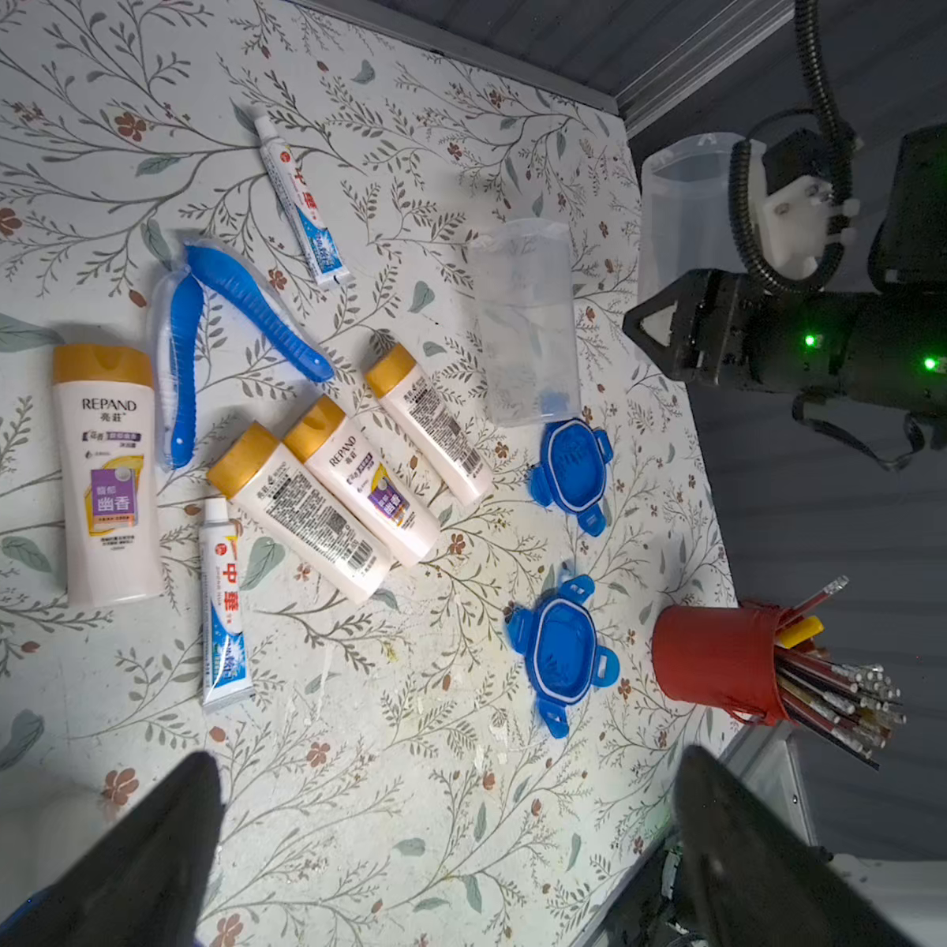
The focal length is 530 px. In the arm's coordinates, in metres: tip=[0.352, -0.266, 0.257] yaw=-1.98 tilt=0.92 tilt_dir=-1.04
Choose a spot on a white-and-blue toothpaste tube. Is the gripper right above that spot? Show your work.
White-and-blue toothpaste tube: at (224, 685)
Going straight down, the gripper lands at: (164, 665)
Error right in the image ≈ 0.029 m
Error up in the image ≈ -0.011 m
Image right, in the arm's axes = (cos(yaw), sin(yaw)) = (cos(-1.98), sin(-1.98)) = (-0.398, -0.917)
Image up, in the arm's axes = (-sin(yaw), cos(yaw)) = (0.917, -0.398)
Move = error right × image right + error up × image up = 0.029 × (-0.398, -0.917) + (-0.011) × (0.917, -0.398) = (-0.022, -0.022) m
Target = tip + move = (0.352, -0.266) + (-0.022, -0.022) = (0.330, -0.288) m
Distance to move = √((-0.022)² + (-0.022)²) = 0.031 m
Lined up (within 0.02 m)? 0.031 ≥ 0.02, so no
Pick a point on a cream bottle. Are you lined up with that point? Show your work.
Cream bottle: at (329, 445)
Going straight down, the gripper lands at: (164, 665)
Error right in the image ≈ 0.073 m
Error up in the image ≈ 0.118 m
Image right, in the arm's axes = (cos(yaw), sin(yaw)) = (cos(-1.98), sin(-1.98)) = (-0.398, -0.917)
Image up, in the arm's axes = (-sin(yaw), cos(yaw)) = (0.917, -0.398)
Move = error right × image right + error up × image up = 0.073 × (-0.398, -0.917) + 0.118 × (0.917, -0.398) = (0.079, -0.114) m
Target = tip + move = (0.352, -0.266) + (0.079, -0.114) = (0.431, -0.380) m
Distance to move = √(0.079² + (-0.114)²) = 0.139 m
Lined up (within 0.02 m)? 0.139 ≥ 0.02, so no
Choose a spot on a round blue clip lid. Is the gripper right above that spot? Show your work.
Round blue clip lid: at (566, 481)
Going straight down, the gripper lands at: (164, 665)
Error right in the image ≈ 0.318 m
Error up in the image ≈ 0.132 m
Image right, in the arm's axes = (cos(yaw), sin(yaw)) = (cos(-1.98), sin(-1.98)) = (-0.398, -0.917)
Image up, in the arm's axes = (-sin(yaw), cos(yaw)) = (0.917, -0.398)
Move = error right × image right + error up × image up = 0.318 × (-0.398, -0.917) + 0.132 × (0.917, -0.398) = (-0.006, -0.344) m
Target = tip + move = (0.352, -0.266) + (-0.006, -0.344) = (0.346, -0.610) m
Distance to move = √((-0.006)² + (-0.344)²) = 0.344 m
Lined up (within 0.02 m)? 0.344 ≥ 0.02, so no
